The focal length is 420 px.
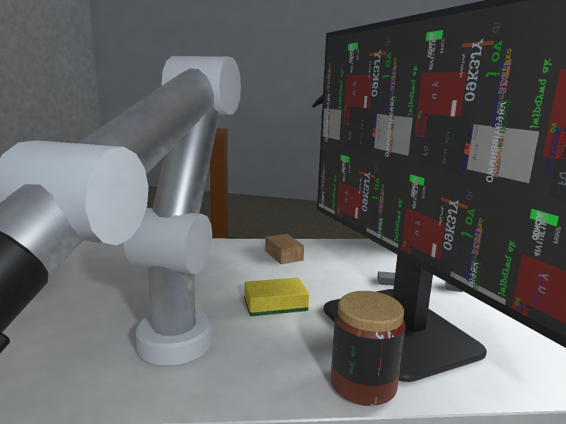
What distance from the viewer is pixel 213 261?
916 mm

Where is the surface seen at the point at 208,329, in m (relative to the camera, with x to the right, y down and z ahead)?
(-0.106, 0.168, 0.599)

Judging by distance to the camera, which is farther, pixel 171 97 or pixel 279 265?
pixel 279 265

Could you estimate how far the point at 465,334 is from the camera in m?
0.647

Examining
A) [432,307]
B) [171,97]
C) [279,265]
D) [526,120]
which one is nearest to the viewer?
[526,120]

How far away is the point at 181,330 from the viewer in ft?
1.904

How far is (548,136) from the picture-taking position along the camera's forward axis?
0.417m

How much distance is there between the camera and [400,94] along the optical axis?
609 millimetres

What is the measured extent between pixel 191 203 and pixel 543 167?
0.409 m

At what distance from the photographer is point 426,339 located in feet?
2.070

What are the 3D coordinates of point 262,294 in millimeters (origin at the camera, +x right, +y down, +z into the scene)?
(-35, 138, 704)

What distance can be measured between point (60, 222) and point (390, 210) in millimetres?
477

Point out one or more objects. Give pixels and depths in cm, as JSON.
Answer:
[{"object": "monitor", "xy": [453, 164], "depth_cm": 53.1}, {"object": "jar", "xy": [367, 348], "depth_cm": 48.0}, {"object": "sponge", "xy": [276, 296], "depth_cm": 70.0}, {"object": "block", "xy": [284, 249], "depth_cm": 90.2}]

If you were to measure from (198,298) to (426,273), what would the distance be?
391 millimetres

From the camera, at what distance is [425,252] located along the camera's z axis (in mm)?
592

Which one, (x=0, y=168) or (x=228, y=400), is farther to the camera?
(x=228, y=400)

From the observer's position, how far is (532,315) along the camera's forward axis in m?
0.451

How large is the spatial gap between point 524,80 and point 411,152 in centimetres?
18.5
